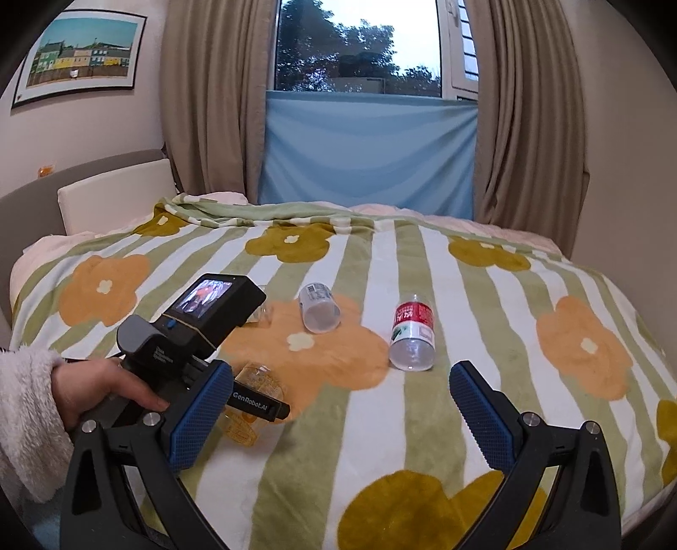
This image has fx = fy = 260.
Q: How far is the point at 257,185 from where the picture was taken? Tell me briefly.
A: Roughly 1.19 m.
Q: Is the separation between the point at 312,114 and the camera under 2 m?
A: Yes.
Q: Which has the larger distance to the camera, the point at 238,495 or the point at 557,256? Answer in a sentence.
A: The farther one is the point at 557,256.
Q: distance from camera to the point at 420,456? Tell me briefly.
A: Depth: 0.22 m.
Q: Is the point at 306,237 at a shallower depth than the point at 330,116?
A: Yes.
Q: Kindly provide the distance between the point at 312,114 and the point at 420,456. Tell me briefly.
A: approx 1.31 m
